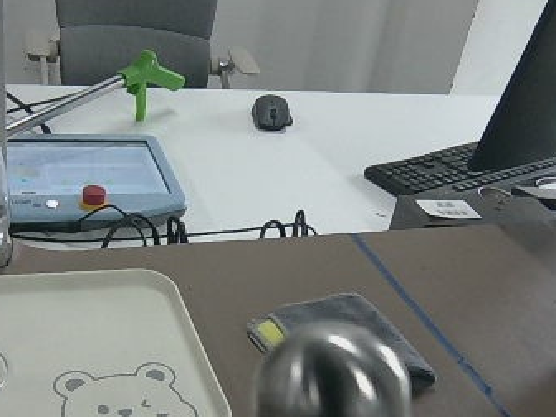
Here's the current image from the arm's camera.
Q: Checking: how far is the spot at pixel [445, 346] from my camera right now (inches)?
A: I'd estimate 27.7 inches.
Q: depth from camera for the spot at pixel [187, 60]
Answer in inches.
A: That's 86.2 inches.
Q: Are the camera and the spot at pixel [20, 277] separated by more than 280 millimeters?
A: yes
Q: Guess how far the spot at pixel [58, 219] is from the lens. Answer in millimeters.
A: I'd say 927 millimeters.
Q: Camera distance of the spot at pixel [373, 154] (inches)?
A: Estimated at 53.0 inches.
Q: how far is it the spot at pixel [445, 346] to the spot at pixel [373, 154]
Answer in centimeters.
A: They're about 68.0 centimeters apart.
